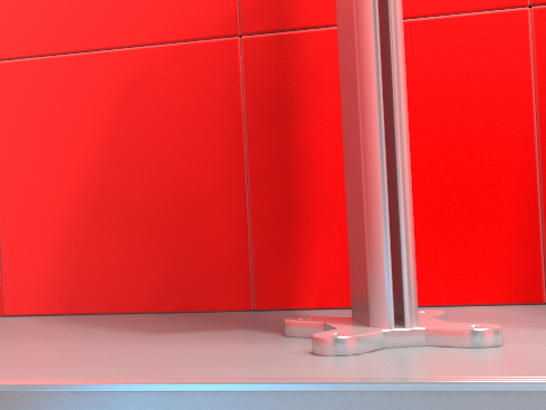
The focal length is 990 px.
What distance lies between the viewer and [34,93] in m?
1.88

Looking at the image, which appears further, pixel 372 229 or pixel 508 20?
pixel 508 20

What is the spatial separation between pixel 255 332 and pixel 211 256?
0.38 m

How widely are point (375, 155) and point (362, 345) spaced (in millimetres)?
237

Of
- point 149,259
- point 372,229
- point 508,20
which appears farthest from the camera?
point 149,259

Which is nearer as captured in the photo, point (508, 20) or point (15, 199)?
point (508, 20)

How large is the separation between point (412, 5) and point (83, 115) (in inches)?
25.0

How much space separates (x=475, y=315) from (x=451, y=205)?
23 centimetres

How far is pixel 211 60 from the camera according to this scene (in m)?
1.81

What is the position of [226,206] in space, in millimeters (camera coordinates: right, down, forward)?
(-86, 2, 1808)

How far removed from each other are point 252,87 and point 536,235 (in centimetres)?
55

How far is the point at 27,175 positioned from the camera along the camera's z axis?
1882 millimetres

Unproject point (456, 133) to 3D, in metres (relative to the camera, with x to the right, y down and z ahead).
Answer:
(0.31, -0.12, 1.73)

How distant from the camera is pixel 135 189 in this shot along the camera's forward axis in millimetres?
1840

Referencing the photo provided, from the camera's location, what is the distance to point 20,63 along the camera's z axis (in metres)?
1.89

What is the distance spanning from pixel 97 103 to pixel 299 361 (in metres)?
0.89

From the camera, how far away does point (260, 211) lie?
1.80 meters

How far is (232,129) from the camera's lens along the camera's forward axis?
71.1 inches

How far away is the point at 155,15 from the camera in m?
1.84

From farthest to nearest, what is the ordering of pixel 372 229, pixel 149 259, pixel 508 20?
pixel 149 259 > pixel 508 20 > pixel 372 229

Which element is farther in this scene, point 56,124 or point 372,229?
point 56,124

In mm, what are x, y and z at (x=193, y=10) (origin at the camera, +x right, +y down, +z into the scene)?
(-146, -358, 1821)

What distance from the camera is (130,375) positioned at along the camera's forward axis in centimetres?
107
